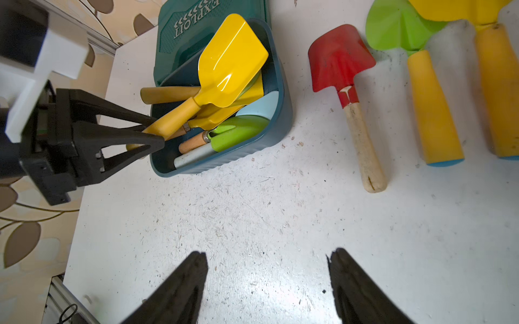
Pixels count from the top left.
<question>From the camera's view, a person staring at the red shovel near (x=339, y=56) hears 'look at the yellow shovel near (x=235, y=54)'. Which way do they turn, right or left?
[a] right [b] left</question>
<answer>b</answer>
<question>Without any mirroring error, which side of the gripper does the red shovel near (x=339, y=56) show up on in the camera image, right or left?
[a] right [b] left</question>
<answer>a</answer>
